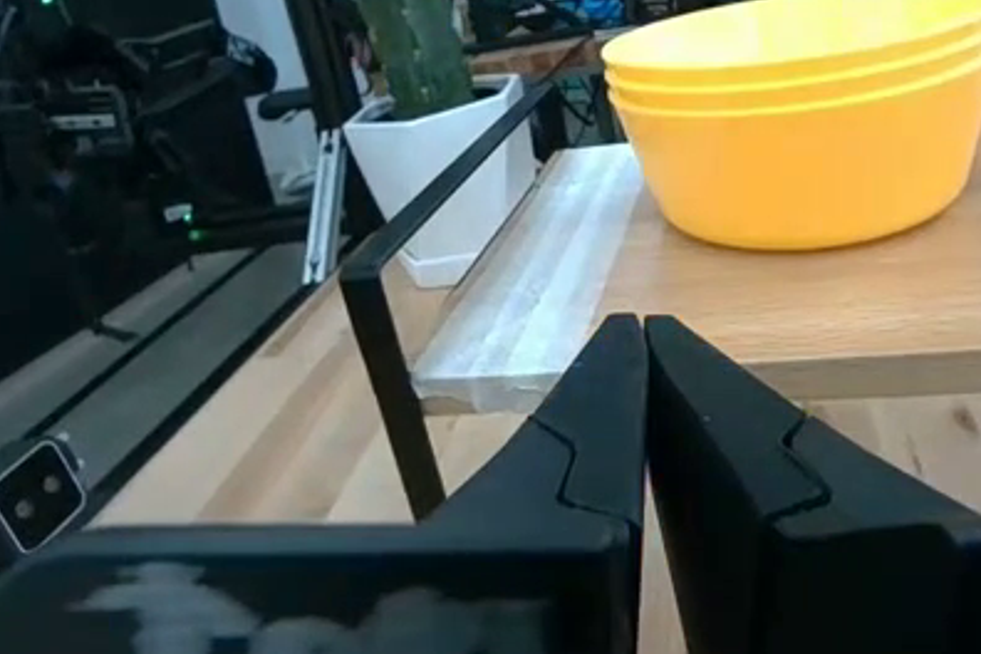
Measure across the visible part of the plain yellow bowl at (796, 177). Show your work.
Actual span: about 9.6 cm
Edge pixels: (646, 185), (980, 135)
Span in the image = sqrt((980 - 646)^2 + (185 - 135)^2) = 338 px
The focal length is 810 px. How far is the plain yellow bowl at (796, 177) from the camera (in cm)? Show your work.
Distance = focal length * actual span / span in the image = 810 * 9.6 / 338 = 23.0 cm
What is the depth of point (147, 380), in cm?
251.3
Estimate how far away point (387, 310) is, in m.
0.199
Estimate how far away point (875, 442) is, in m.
0.373
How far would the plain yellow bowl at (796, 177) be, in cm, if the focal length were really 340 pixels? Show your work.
Distance = focal length * actual span / span in the image = 340 * 9.6 / 338 = 9.7 cm
